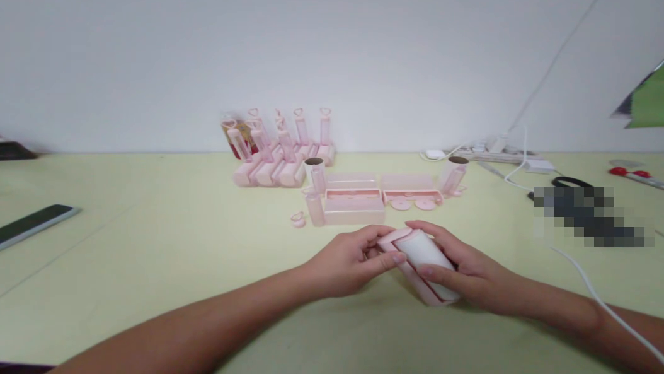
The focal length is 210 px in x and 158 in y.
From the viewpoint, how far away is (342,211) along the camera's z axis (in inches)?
15.29

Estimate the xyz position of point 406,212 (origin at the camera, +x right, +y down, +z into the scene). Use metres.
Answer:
(0.149, 0.067, 0.404)

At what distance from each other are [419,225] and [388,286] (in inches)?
5.01

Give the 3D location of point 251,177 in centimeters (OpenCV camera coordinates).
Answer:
(-19.1, -3.0, 49.9)

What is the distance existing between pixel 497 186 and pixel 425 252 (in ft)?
1.233

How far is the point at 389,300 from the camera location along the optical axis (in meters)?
0.275

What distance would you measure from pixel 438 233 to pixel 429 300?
0.354 feet

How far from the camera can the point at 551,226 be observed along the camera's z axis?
1.185ft

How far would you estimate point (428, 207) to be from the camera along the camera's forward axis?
0.411m

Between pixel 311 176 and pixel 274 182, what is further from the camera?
pixel 274 182

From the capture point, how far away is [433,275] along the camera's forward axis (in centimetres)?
21.7

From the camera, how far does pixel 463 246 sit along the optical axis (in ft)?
0.744

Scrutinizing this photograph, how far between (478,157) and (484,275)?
499mm

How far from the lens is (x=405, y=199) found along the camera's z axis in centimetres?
42.9

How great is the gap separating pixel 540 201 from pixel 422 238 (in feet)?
1.048

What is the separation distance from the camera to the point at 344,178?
0.473m

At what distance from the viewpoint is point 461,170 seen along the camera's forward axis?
38.1cm

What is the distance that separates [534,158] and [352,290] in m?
0.665

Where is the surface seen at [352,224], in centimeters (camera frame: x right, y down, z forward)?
(3.9, 9.3, 39.1)
